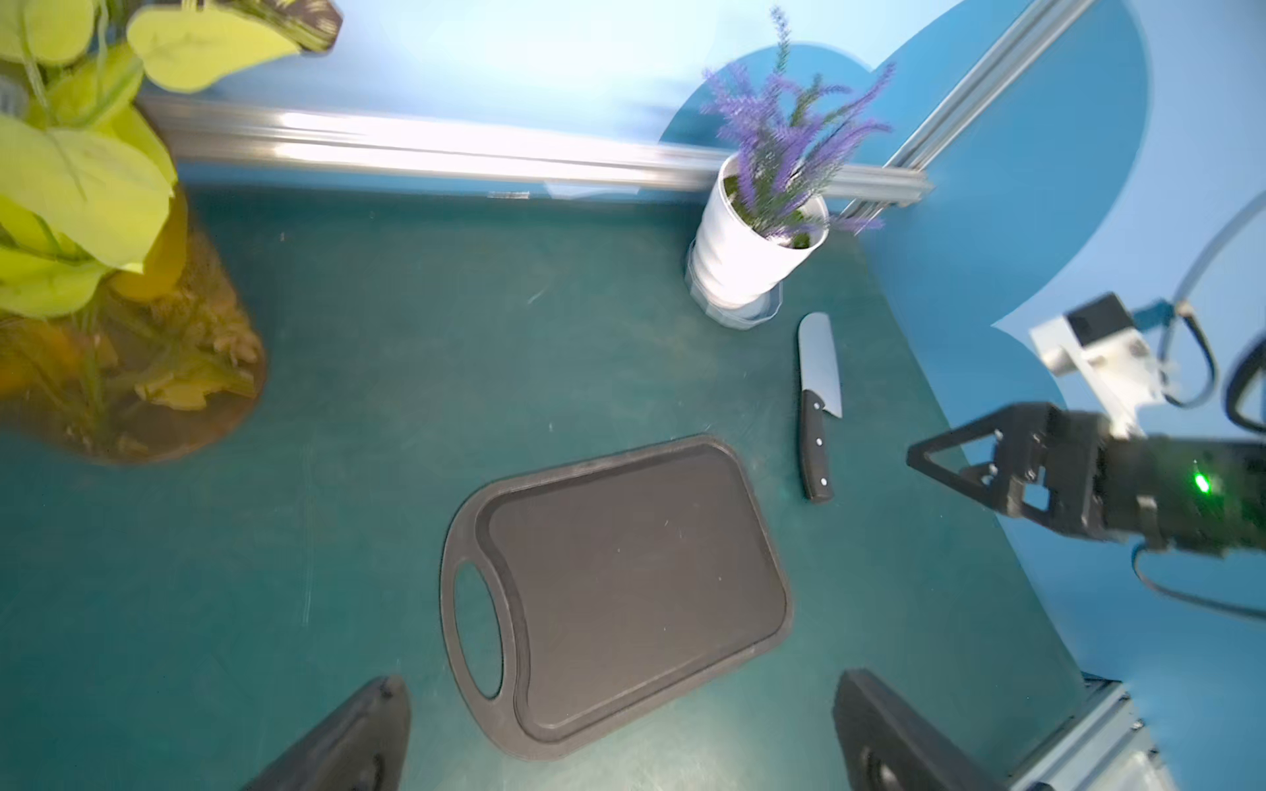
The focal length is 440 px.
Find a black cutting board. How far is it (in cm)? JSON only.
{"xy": [622, 556], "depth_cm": 39.2}
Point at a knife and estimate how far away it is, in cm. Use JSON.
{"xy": [819, 372], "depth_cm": 54.9}
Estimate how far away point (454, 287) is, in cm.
42.3
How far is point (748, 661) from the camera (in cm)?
40.1
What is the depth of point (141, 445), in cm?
29.4
